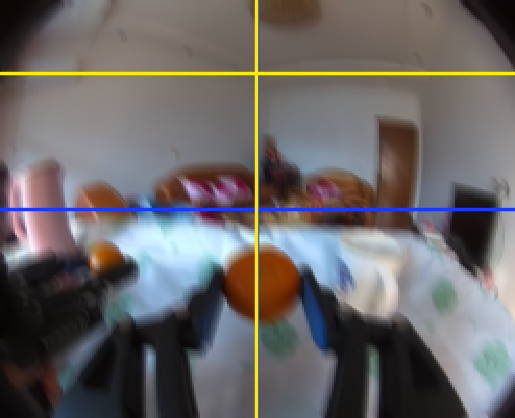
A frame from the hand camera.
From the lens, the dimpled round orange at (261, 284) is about 9.8 centimeters away.
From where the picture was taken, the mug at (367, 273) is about 19.8 centimeters away.
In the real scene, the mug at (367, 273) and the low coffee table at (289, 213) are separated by 174.7 centimeters, point to point.
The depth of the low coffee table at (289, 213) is 193.1 centimeters.
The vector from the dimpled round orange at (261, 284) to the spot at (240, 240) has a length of 26.0 centimeters.
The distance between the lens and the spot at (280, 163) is 406.3 centimeters.
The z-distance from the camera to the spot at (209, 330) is 7.7 centimeters.
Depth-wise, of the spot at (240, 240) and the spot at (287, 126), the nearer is the spot at (240, 240).
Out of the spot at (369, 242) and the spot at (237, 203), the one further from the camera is the spot at (237, 203).
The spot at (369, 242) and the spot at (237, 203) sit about 249.1 centimeters from each other.
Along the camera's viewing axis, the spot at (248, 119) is 385.9 centimeters out.
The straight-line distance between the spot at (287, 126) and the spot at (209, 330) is 474.4 centimeters.
